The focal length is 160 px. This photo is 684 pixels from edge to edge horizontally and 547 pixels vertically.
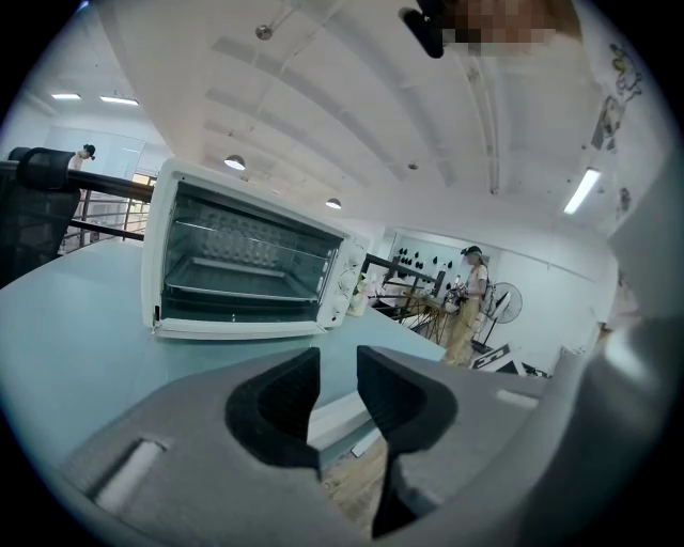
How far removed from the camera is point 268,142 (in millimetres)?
3448

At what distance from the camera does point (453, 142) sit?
217.9cm

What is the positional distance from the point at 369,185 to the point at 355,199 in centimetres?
68.8

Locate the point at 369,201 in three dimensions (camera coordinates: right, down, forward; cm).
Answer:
(93.5, -229.7, 518.2)

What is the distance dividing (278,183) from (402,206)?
14.344 feet

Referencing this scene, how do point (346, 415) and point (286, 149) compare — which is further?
point (286, 149)

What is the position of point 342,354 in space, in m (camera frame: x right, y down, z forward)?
(0.002, 0.193, 0.338)

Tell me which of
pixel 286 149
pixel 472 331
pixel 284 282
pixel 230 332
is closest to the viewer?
pixel 230 332

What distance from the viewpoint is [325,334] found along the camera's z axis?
1.308 feet

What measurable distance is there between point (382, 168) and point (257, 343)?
191.67 inches

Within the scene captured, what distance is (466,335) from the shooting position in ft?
5.217

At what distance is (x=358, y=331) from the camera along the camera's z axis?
0.479m

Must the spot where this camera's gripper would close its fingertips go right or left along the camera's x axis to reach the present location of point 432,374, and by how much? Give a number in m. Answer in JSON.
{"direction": "right", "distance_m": 0.036}

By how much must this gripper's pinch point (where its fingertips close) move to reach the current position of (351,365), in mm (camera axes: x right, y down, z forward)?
(12, 150, 197)

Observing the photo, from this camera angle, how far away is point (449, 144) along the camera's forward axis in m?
2.277

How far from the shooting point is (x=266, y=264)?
1.626 feet

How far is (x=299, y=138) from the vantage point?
10.855ft

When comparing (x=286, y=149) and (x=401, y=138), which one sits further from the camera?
(x=286, y=149)

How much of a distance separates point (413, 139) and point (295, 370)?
3.964 metres

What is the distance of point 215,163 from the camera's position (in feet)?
12.218

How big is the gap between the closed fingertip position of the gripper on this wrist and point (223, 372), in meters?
0.082

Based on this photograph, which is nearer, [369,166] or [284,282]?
[284,282]

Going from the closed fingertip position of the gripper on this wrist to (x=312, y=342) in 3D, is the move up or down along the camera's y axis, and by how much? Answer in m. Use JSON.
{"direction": "down", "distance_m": 0.115}

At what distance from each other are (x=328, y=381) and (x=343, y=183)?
19.262ft

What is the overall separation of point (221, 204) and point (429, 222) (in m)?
4.661

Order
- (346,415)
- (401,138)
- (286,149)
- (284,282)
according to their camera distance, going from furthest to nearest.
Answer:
1. (286,149)
2. (401,138)
3. (284,282)
4. (346,415)

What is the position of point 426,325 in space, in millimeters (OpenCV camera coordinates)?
(1723, 1143, 2934)
